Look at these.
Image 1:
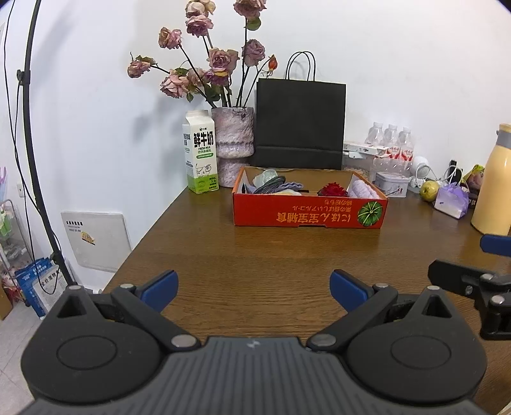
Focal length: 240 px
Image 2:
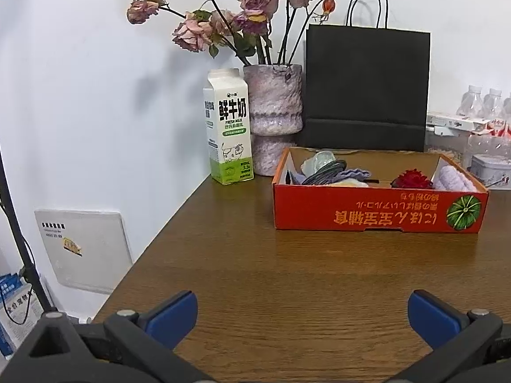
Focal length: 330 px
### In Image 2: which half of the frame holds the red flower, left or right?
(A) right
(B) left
(A)

